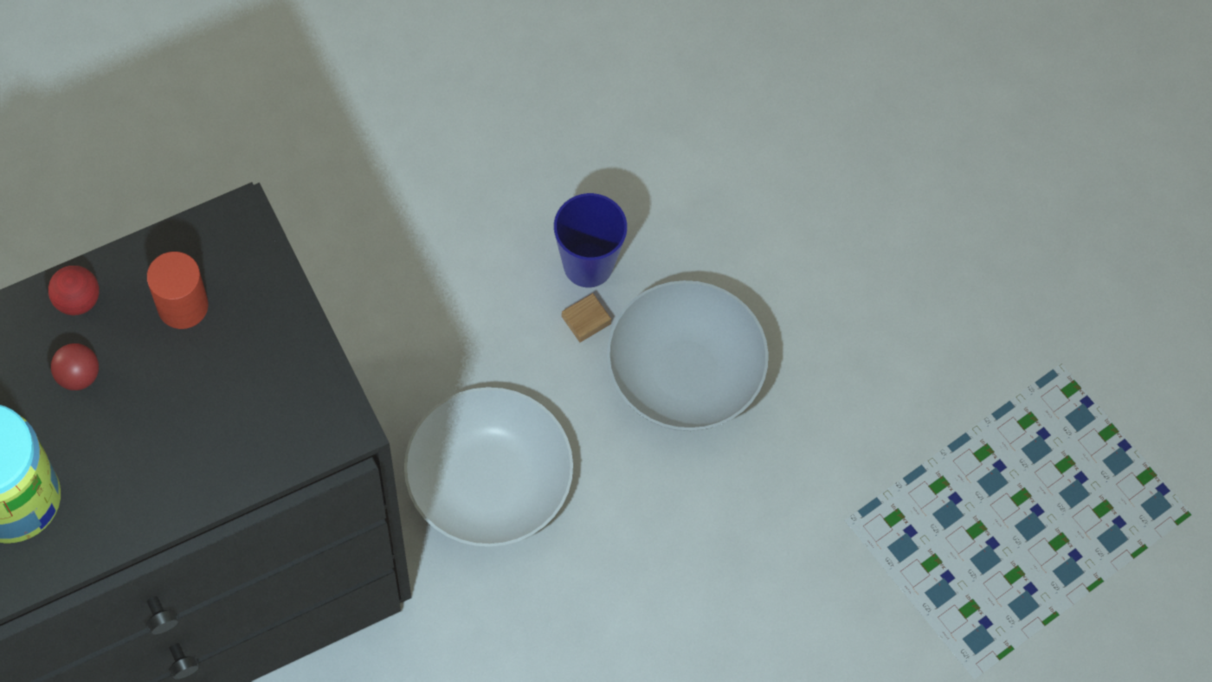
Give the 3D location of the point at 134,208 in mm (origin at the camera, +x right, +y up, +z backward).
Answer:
(-508, 143, -2759)

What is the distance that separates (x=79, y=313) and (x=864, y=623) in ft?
2.893

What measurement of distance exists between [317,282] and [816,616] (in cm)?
63.8

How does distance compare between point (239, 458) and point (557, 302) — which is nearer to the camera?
point (239, 458)

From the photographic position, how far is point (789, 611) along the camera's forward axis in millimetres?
2609

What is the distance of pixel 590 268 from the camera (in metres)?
2.672

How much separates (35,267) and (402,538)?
582 mm

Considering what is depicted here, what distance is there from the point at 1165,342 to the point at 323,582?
0.956 metres

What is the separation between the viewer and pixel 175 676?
2.325 metres

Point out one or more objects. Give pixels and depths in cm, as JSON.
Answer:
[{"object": "cylinder", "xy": [177, 290], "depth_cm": 215.4}]

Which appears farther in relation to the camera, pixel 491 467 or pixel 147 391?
pixel 491 467

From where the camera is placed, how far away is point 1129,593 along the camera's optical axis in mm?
2627

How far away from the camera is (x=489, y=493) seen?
2.643 metres

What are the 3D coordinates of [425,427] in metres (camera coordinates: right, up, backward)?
(-0.186, -0.089, -2.637)

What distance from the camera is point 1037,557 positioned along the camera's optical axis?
263.8 centimetres

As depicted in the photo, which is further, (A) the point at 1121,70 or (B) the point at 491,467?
(A) the point at 1121,70

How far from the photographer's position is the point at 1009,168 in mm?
2808

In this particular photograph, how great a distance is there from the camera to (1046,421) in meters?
2.696
